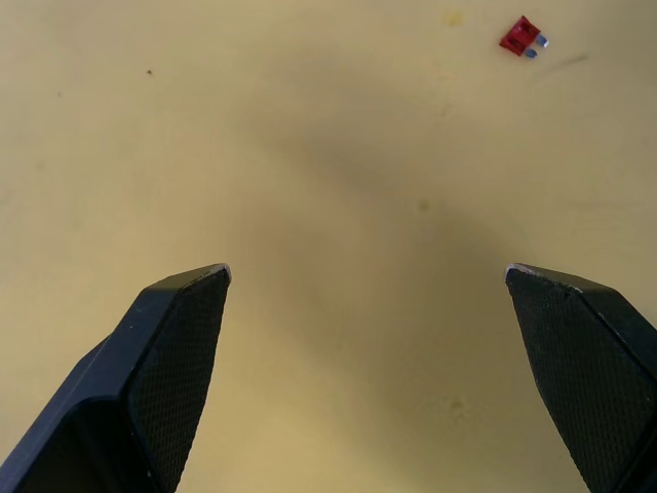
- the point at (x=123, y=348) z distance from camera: 6.2 cm.
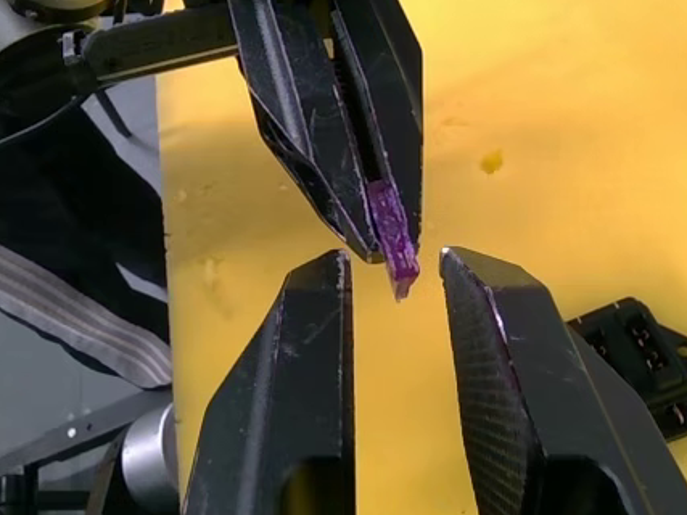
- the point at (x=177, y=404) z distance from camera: 31.3 cm.
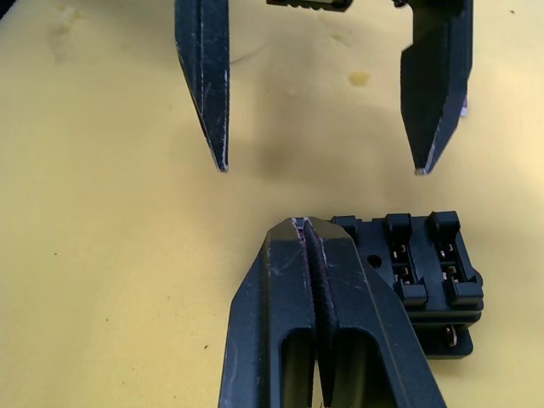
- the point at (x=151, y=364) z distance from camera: 10.7 cm.
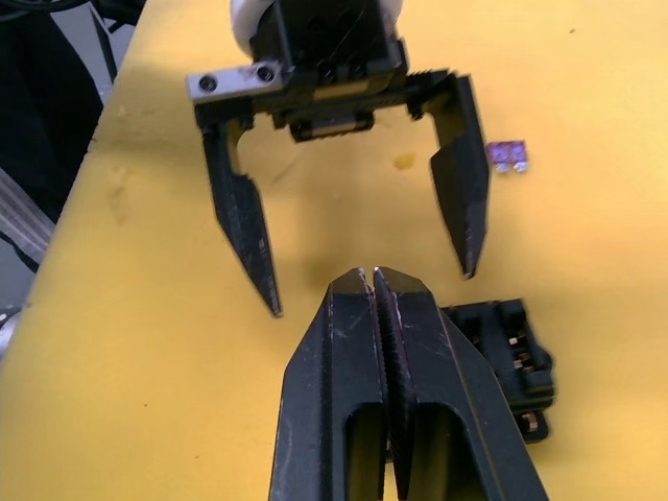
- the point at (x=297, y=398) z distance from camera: 6.2 cm.
